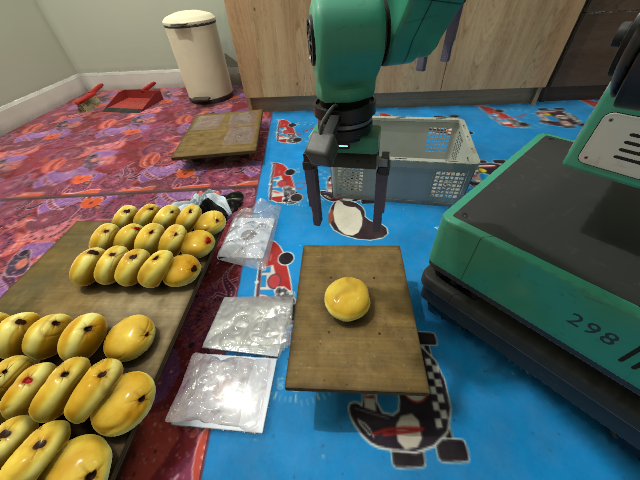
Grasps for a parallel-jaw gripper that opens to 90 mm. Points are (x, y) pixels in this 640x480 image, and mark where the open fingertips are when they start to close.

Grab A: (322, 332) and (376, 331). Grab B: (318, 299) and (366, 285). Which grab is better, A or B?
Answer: B

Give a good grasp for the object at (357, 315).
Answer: [[320, 302], [373, 303]]

